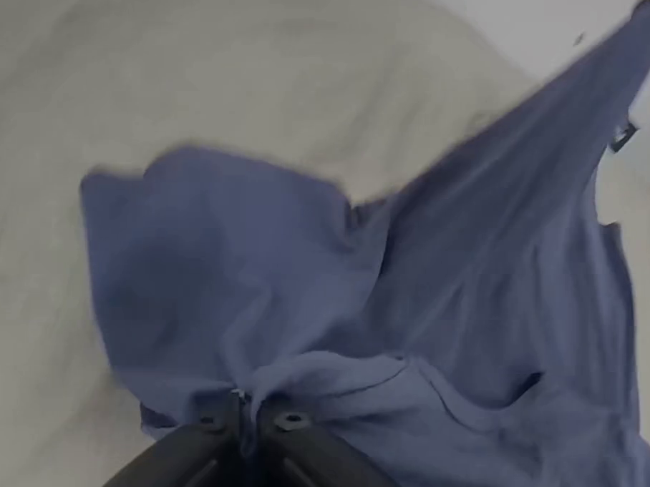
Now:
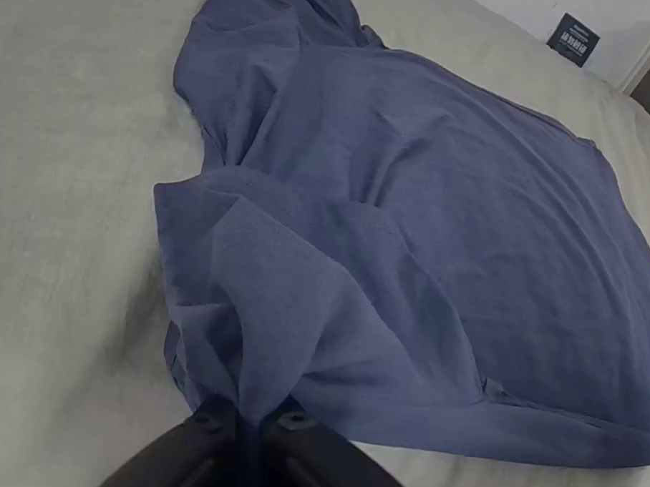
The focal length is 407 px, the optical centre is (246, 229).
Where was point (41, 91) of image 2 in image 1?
[84, 87]
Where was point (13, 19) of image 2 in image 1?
[68, 2]
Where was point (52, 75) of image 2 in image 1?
[99, 72]
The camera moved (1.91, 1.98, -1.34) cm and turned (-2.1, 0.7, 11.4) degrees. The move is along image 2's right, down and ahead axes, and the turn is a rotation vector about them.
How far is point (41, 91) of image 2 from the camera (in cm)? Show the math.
In image 1: (84, 87)
Lens distortion: too large to triangulate
Depth by eye: about 27.9 cm
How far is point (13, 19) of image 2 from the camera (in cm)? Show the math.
In image 1: (68, 2)
Lens distortion: too large to triangulate
Depth by eye: about 32.9 cm
